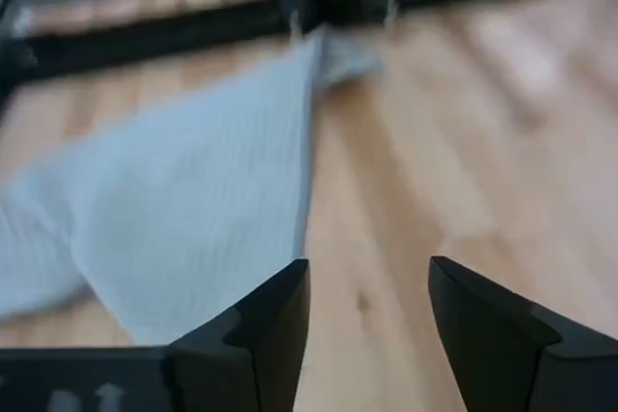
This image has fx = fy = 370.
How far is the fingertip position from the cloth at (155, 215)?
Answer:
227 mm
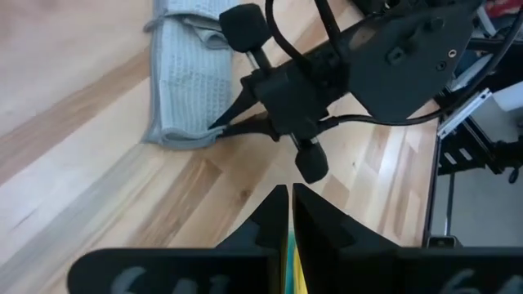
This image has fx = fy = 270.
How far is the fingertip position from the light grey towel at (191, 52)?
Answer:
282 mm
